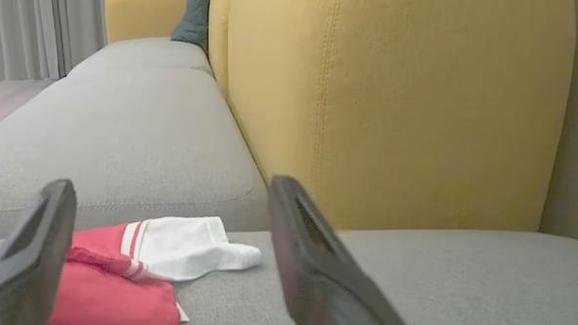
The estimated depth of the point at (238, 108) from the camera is 1215 mm.
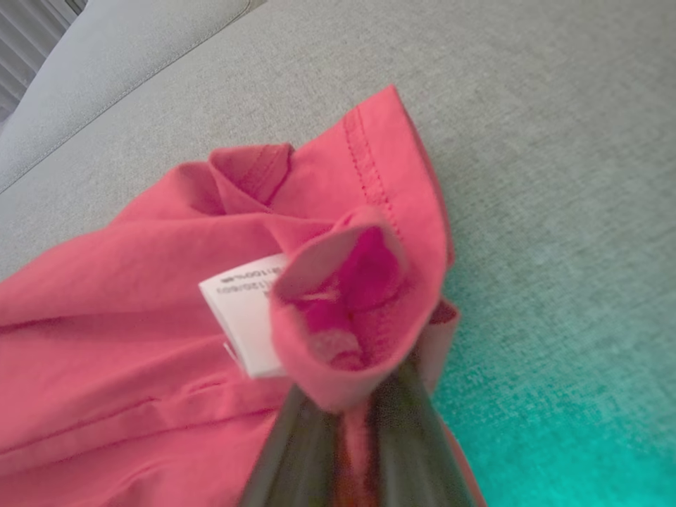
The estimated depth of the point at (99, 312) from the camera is 113 mm.
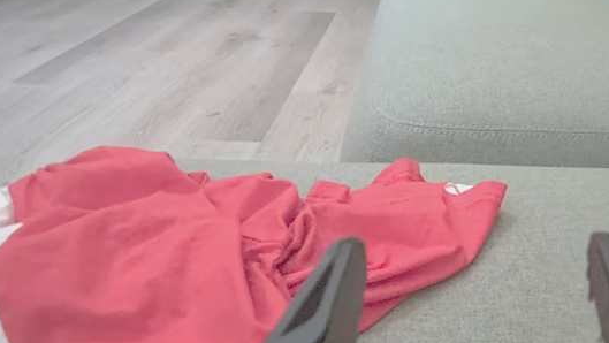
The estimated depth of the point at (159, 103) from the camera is 1578 mm.
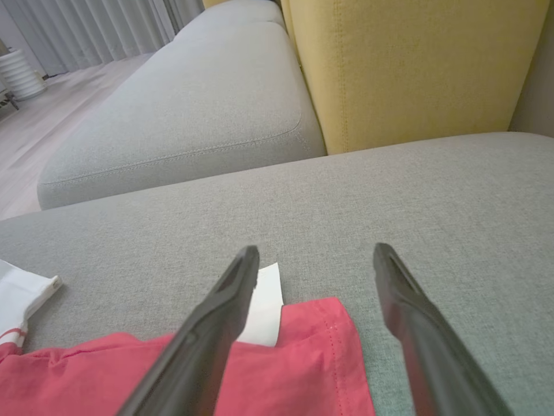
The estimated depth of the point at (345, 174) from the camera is 312 mm.
